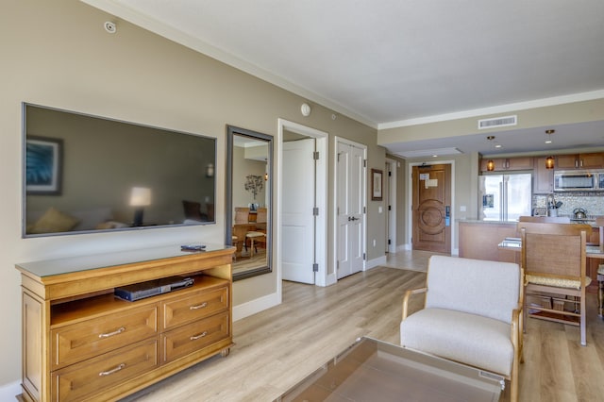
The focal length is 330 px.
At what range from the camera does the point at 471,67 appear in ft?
11.5

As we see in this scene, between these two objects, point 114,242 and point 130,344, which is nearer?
point 130,344

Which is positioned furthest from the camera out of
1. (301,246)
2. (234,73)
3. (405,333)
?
(301,246)

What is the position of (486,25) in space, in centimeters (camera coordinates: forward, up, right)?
(270, 144, 152)

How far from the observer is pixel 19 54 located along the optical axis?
1947mm

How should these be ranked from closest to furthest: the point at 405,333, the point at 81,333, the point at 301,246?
the point at 81,333 < the point at 405,333 < the point at 301,246

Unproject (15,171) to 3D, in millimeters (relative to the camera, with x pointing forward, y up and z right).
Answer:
(1942, 176, -1698)

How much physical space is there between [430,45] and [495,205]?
5174 mm

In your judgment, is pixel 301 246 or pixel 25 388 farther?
pixel 301 246

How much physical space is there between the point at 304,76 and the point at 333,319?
8.94ft

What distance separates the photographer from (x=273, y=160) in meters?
3.74

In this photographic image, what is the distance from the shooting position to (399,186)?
26.8ft

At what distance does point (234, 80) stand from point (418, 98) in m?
2.63

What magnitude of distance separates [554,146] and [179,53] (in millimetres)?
6850

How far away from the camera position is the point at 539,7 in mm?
2428

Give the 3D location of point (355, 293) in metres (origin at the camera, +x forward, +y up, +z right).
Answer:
(4.40, -1.24, 0.72)

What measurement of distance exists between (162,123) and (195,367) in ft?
6.30

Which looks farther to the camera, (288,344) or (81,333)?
(288,344)

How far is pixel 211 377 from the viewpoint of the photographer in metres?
2.28

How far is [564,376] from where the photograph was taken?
233 cm

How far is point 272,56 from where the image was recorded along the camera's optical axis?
129 inches

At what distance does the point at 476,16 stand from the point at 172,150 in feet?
8.50

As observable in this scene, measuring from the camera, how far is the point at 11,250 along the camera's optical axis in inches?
75.6
